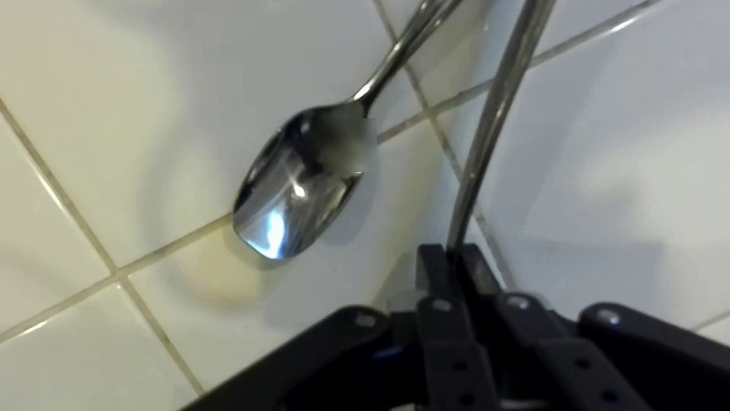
Given the spoon at (297, 181) and pixel (463, 302), return the one farther from the camera.
=> spoon at (297, 181)
Pixel (12, 132) — depth in centimeters? Digits only.
=> 16.5
What's the distance to pixel (107, 245) from the camera position in centimeters? Digits only.
=> 17.7
